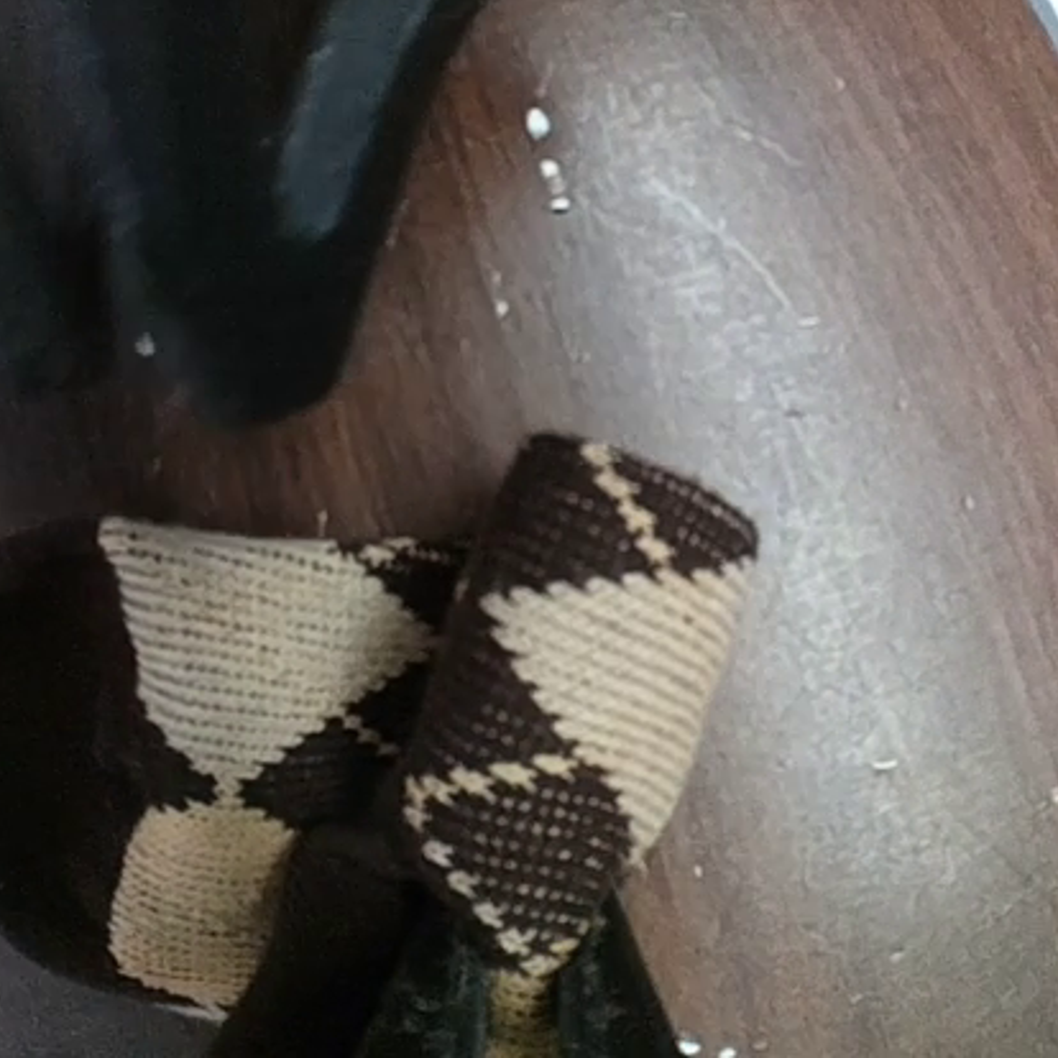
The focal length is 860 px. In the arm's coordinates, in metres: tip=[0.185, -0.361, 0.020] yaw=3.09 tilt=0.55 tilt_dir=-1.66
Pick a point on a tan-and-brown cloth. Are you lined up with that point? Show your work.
Tan-and-brown cloth: pixel (129, 706)
Where the gripper would land: (523, 917)
Error right in the picture ≈ -0.051 m
Error up in the picture ≈ 0.023 m
Picture right, in the arm's axes = (cos(yaw), sin(yaw)) = (cos(3.09), sin(3.09)) = (-0.999, 0.052)
Picture up, in the arm's axes = (-sin(yaw), cos(yaw)) = (-0.052, -0.999)
Move = error right · picture right + error up · picture up = -0.051 · (-0.999, 0.052) + 0.023 · (-0.052, -0.999) = (0.050, -0.026) m
New position = tip + move = (0.185, -0.361) + (0.050, -0.026) = (0.235, -0.387) m
Length of the move = √(0.050² + (-0.026)²) = 0.056 m
Lined up (within 0.02 m)? 0.056 ≥ 0.02, so no
